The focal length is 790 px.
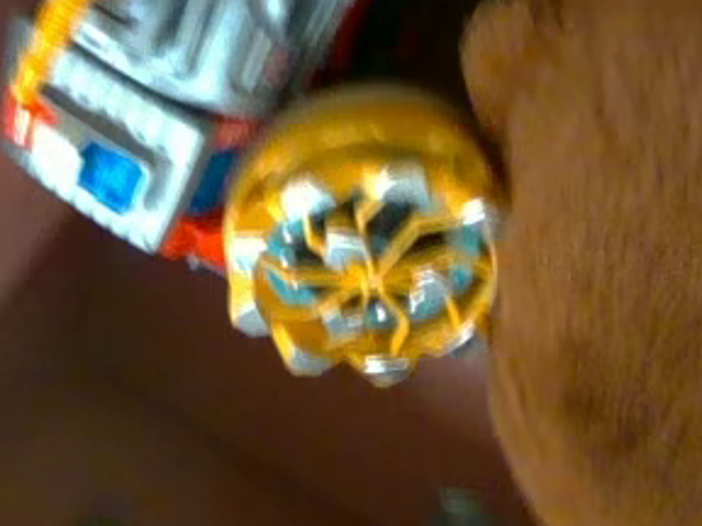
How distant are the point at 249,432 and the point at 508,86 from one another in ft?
0.455

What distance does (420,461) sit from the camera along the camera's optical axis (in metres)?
0.210

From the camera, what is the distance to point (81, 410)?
0.214m

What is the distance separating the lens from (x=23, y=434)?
7.76 inches

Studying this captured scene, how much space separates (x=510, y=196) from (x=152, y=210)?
0.058 metres

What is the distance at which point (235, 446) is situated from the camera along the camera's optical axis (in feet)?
0.742

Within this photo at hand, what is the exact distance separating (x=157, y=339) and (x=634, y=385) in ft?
0.509

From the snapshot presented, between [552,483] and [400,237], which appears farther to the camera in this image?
[400,237]

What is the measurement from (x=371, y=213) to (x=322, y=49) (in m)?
0.030

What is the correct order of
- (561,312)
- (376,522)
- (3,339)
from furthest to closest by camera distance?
(376,522) → (3,339) → (561,312)

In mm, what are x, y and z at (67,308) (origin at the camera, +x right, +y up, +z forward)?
(-81, -13, 217)

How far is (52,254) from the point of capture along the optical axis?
0.651ft

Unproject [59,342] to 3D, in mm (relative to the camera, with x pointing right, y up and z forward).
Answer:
(-84, -23, 221)

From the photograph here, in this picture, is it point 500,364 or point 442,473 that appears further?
point 442,473

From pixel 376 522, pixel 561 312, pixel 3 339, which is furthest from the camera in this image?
pixel 376 522

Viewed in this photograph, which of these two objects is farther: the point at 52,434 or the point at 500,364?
the point at 52,434

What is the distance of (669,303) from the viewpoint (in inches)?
3.73

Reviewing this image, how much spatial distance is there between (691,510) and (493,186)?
52 mm

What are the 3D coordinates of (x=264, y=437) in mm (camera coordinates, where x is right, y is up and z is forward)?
(-25, -49, 224)

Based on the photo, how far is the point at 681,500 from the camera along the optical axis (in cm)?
9.8

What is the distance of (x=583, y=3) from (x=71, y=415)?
0.166 metres

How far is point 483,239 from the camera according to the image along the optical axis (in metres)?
0.130

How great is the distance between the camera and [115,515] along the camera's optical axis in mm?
189
